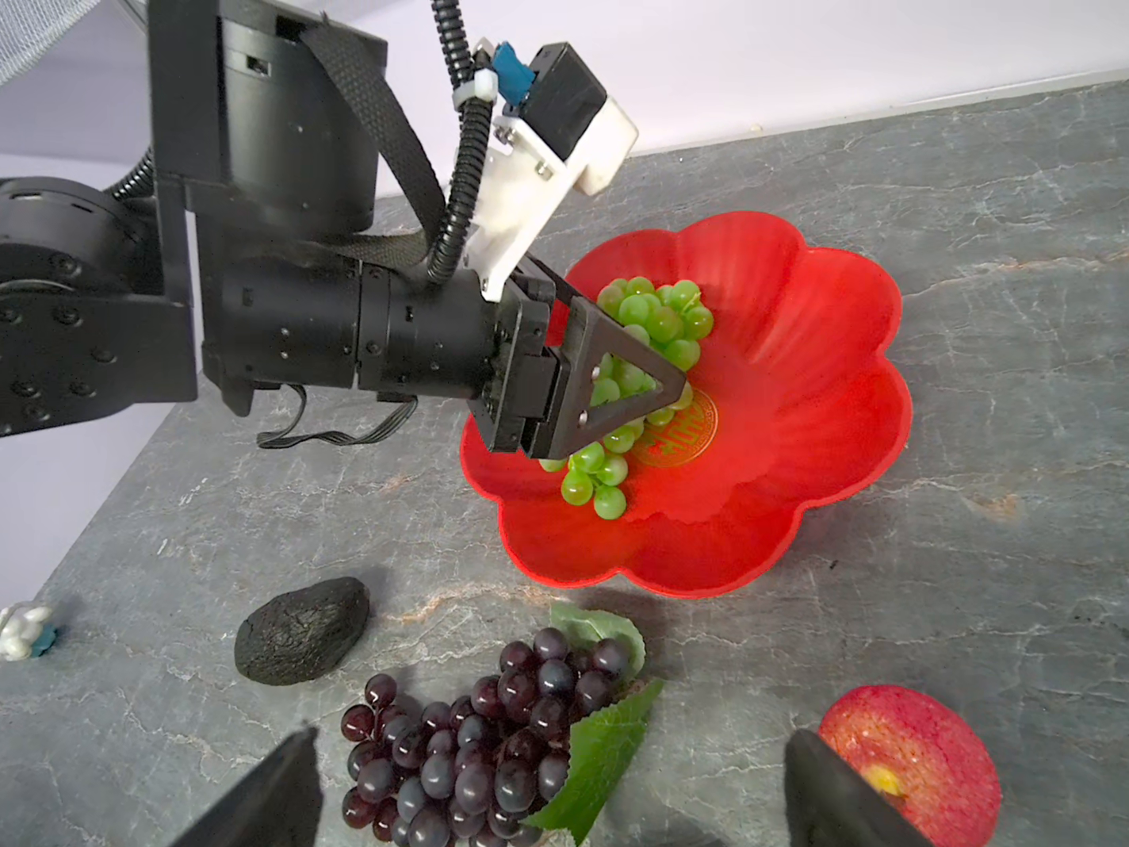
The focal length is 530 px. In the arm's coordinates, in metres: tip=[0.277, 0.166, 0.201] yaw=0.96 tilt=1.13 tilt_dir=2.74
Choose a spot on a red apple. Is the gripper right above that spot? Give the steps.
Red apple: at (908, 745)
Going straight down, the gripper lands at: (714, 822)
Offset right in the picture ≈ 0.078 m
Offset up in the picture ≈ 0.016 m
Picture right, in the arm's axes = (cos(yaw), sin(yaw)) = (cos(0.96), sin(0.96)) = (0.574, 0.819)
Picture up, in the arm's axes = (-sin(yaw), cos(yaw)) = (-0.819, 0.574)
Move = offset right · picture right + offset up · picture up = 0.078 · (0.574, 0.819) + 0.016 · (-0.819, 0.574) = (0.032, 0.073) m
New position = tip + move = (0.277, 0.166) + (0.032, 0.073) = (0.309, 0.239) m
Distance to move = √(0.032² + 0.073²) = 0.080 m
Lined up (within 0.02 m)? 0.080 ≥ 0.02, so no
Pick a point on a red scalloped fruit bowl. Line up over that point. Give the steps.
Red scalloped fruit bowl: at (792, 431)
Going straight down, the gripper lands at: (714, 822)
Offset right in the picture ≈ 0.079 m
Offset up in the picture ≈ 0.174 m
Picture right, in the arm's axes = (cos(yaw), sin(yaw)) = (cos(0.96), sin(0.96)) = (0.574, 0.819)
Picture up, in the arm's axes = (-sin(yaw), cos(yaw)) = (-0.819, 0.574)
Move = offset right · picture right + offset up · picture up = 0.079 · (0.574, 0.819) + 0.174 · (-0.819, 0.574) = (-0.097, 0.165) m
New position = tip + move = (0.277, 0.166) + (-0.097, 0.165) = (0.180, 0.331) m
Distance to move = √((-0.097)² + 0.165²) = 0.191 m
Lined up before the move (within 0.02 m)? 0.191 ≥ 0.02, so no
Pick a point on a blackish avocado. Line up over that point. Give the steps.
Blackish avocado: at (300, 632)
Going straight down, the gripper lands at: (714, 822)
Offset right in the picture ≈ -0.229 m
Offset up in the picture ≈ 0.099 m
Picture right, in the arm's axes = (cos(yaw), sin(yaw)) = (cos(0.96), sin(0.96)) = (0.574, 0.819)
Picture up, in the arm's axes = (-sin(yaw), cos(yaw)) = (-0.819, 0.574)
Move = offset right · picture right + offset up · picture up = -0.229 · (0.574, 0.819) + 0.099 · (-0.819, 0.574) = (-0.213, -0.131) m
New position = tip + move = (0.277, 0.166) + (-0.213, -0.131) = (0.064, 0.035) m
Distance to move = √((-0.213)² + (-0.131)²) = 0.250 m
Lined up before the move (within 0.02 m)? 0.250 ≥ 0.02, so no
